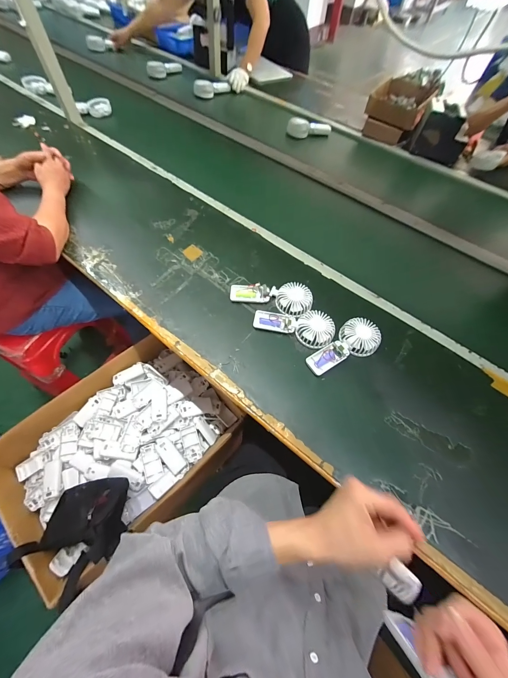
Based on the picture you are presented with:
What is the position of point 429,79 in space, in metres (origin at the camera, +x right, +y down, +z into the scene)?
(0.702, -1.037, 1.047)

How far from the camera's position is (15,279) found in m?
0.657

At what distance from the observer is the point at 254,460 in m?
0.620

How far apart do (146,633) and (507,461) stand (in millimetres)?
636

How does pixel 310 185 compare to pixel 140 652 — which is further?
pixel 310 185

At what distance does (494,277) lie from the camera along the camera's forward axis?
0.823 metres

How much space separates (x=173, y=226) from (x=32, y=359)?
1.984 ft

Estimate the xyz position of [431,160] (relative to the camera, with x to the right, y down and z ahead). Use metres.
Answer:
(0.673, -0.679, 0.995)

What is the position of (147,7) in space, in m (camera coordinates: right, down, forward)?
(-0.532, -1.658, 1.311)

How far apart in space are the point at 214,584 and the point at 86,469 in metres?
0.541

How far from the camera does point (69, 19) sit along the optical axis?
1.526 meters

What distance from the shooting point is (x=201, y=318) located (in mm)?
622

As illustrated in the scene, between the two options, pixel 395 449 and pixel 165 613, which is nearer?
pixel 165 613

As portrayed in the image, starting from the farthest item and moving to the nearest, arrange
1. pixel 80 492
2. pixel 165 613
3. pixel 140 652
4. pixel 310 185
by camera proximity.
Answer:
pixel 310 185 → pixel 80 492 → pixel 165 613 → pixel 140 652

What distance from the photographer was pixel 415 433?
1.679 feet

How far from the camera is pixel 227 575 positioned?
31.8 cm

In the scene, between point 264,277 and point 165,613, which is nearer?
point 165,613

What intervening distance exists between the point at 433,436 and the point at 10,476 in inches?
40.01

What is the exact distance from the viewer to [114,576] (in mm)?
260

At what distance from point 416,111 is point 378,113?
0.135m

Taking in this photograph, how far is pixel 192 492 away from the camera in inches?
25.27

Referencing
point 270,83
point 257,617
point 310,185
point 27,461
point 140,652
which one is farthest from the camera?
point 270,83

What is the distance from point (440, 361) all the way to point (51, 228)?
979 mm
